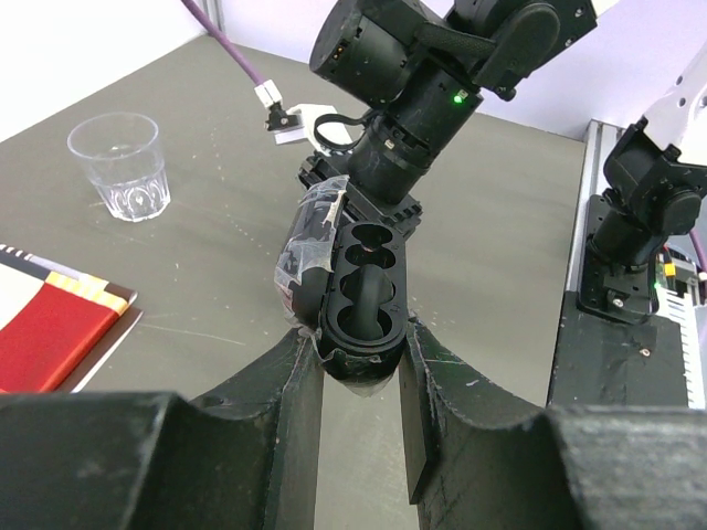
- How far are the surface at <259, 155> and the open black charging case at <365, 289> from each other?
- 49.6 centimeters.
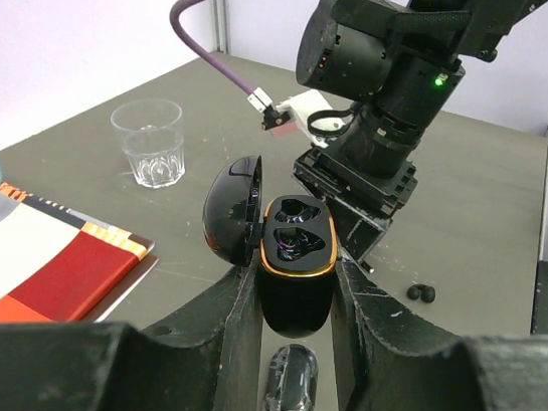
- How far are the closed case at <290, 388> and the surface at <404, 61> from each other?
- 25.6 centimeters.
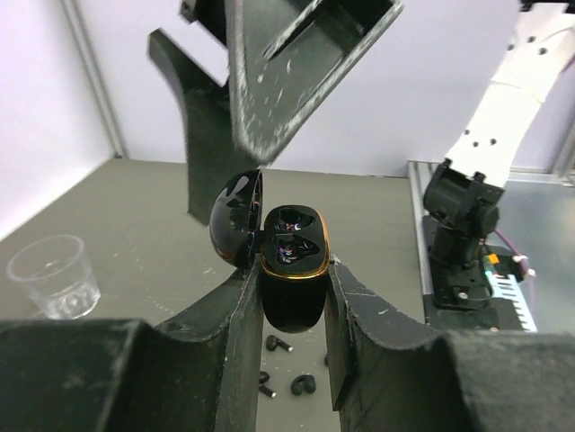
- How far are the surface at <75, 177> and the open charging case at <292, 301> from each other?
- 83.0 centimeters.
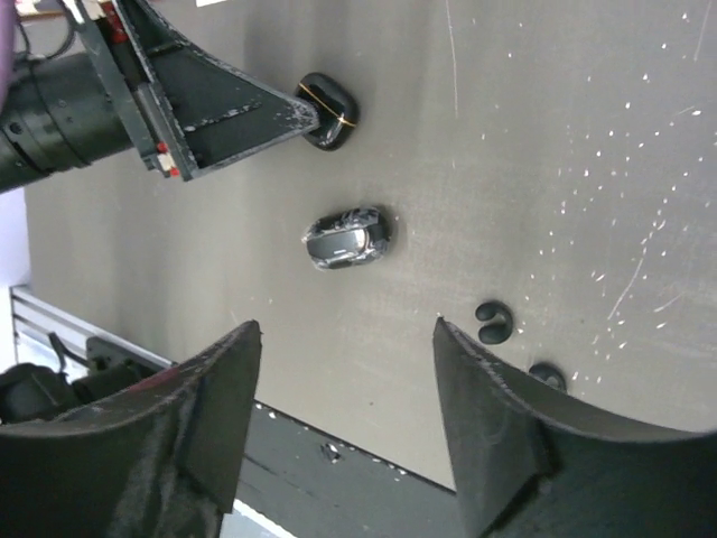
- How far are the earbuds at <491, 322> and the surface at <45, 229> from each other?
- 57.6 centimeters.
